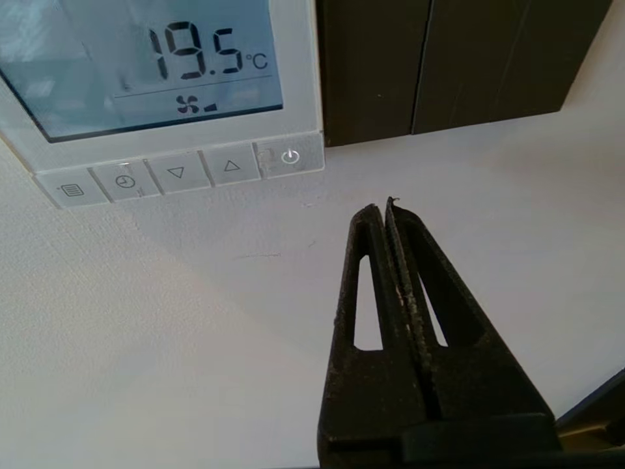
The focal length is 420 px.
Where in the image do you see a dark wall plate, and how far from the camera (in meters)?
[440,59], 0.121 meters

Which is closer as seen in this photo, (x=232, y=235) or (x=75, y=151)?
(x=75, y=151)

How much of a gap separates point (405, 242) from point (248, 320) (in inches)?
6.16

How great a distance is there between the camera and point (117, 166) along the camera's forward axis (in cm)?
12.5

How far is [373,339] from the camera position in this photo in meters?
0.283

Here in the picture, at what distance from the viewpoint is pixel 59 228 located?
0.168 m

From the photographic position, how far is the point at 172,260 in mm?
193

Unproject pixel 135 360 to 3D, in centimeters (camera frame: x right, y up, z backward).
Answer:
(-10.9, -7.7, -26.0)

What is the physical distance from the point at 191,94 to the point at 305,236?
0.094 m

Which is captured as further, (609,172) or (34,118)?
(609,172)

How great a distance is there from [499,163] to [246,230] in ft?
0.373

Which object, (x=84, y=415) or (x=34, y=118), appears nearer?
(x=34, y=118)

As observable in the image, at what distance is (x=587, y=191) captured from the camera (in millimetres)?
205

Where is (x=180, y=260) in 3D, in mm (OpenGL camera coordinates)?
(-60, -12, -194)

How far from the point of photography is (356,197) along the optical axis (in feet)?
0.590

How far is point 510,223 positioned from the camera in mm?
212

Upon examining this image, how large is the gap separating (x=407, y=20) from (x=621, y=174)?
159mm

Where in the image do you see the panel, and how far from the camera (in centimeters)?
(121, 84), 10.7 centimeters

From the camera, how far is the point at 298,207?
17.7 centimetres
